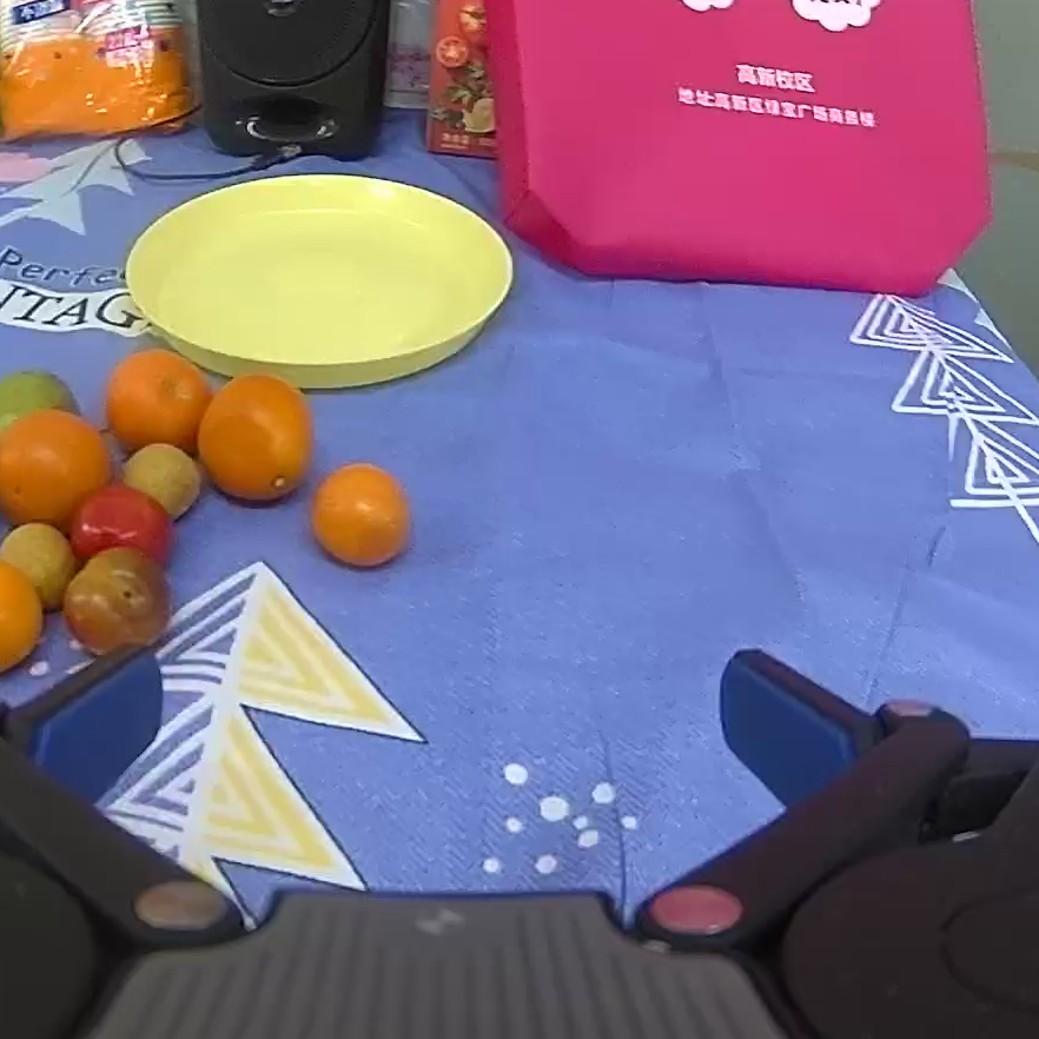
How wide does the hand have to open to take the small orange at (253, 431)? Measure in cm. Approx. 3.9 centimeters.
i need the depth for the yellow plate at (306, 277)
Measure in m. Approx. 0.432 meters.
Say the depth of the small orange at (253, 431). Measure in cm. Approx. 28.8 centimeters.
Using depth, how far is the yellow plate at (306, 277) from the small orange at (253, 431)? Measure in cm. Approx. 16.4 centimeters.
